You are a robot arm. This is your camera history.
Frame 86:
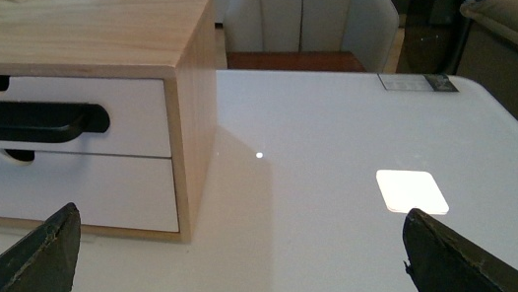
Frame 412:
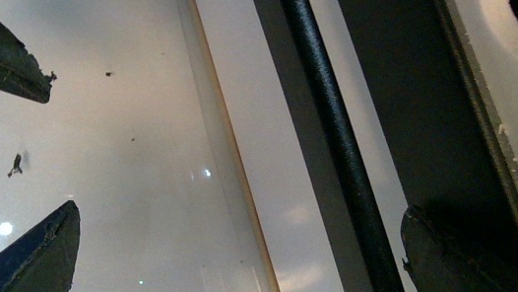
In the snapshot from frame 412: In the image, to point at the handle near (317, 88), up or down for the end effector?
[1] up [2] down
1
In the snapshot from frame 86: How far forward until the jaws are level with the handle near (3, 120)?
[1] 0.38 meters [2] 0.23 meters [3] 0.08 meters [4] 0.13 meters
2
